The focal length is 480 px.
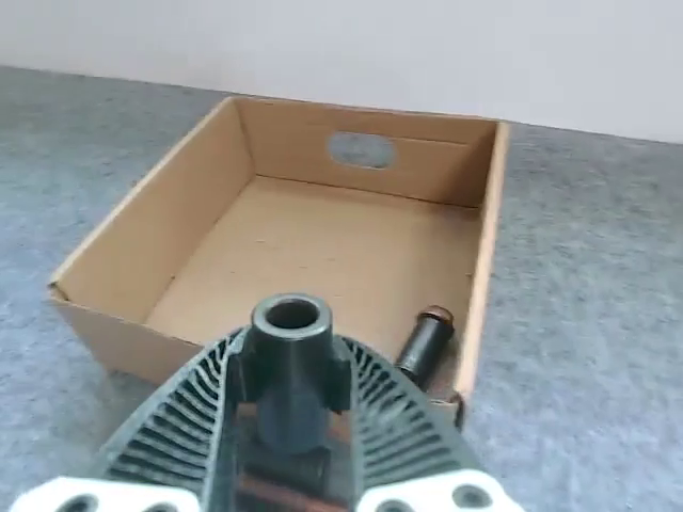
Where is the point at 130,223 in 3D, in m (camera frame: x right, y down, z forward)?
(-0.120, -0.018, 0.266)

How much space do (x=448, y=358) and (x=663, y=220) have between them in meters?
0.19

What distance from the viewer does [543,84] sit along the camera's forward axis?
0.39 meters

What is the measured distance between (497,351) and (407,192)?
0.14m

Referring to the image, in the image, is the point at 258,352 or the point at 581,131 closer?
the point at 258,352

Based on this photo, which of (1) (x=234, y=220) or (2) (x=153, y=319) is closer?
(2) (x=153, y=319)

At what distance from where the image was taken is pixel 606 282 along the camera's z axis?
28.5 cm

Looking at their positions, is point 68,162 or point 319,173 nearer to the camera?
point 319,173

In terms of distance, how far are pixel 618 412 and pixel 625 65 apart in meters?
0.26

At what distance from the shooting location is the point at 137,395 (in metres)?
0.25

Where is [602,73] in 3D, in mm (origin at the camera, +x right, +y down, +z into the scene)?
(191, -138, 364)

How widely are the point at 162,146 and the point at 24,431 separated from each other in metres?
0.27

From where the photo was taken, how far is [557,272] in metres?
0.29

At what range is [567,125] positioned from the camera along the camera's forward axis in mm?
401

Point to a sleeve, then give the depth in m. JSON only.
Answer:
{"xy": [289, 357], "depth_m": 0.107}

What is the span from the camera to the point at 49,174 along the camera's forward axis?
417mm

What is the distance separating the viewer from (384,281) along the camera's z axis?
0.991 feet

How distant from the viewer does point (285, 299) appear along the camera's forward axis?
11.6 centimetres
